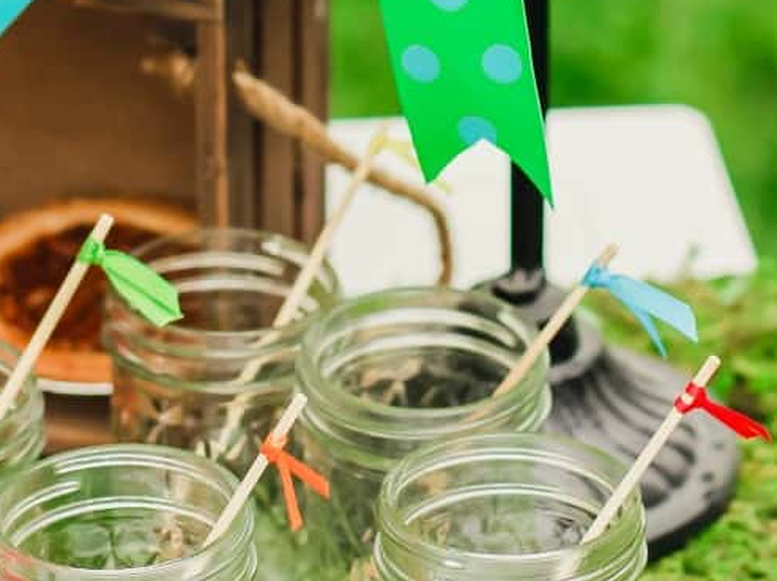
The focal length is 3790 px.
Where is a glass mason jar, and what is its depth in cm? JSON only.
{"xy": [388, 416], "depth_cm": 112.3}
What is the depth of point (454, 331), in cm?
118.0
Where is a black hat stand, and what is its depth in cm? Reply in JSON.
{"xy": [579, 350], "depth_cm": 127.3}
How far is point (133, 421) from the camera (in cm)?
119.7
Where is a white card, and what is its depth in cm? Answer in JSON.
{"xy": [591, 194], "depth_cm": 148.8}
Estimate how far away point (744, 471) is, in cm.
127.8
